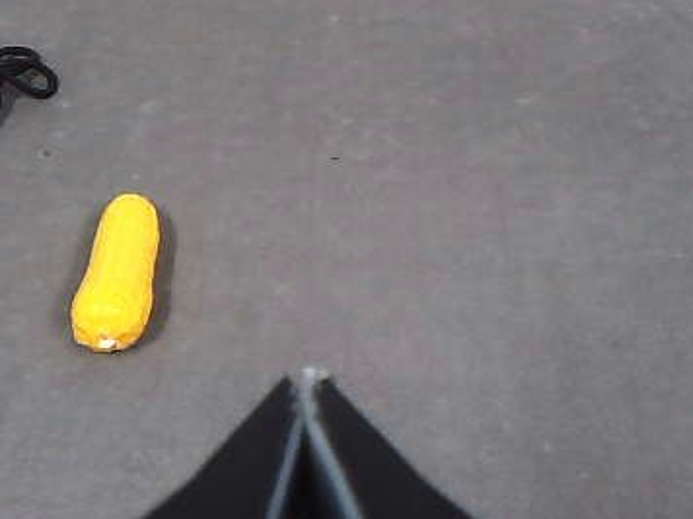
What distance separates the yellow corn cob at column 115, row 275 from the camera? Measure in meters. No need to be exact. 0.53 meters or so.
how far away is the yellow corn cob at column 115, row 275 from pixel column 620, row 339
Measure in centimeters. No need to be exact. ~32 centimeters
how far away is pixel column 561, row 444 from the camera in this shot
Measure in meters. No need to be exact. Pixel column 561, row 444 sits about 0.51 meters away.
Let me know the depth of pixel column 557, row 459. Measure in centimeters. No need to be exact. The depth is 50 centimeters.
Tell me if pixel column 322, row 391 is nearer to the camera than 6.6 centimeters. no
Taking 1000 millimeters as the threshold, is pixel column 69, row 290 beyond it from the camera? no
